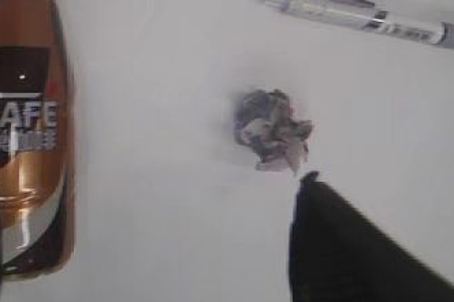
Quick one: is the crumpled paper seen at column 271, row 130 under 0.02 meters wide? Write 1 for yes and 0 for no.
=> 0
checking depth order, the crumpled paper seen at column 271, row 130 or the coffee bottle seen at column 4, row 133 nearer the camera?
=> the coffee bottle
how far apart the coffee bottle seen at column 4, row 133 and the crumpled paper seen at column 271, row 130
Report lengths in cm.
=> 12.4 centimeters
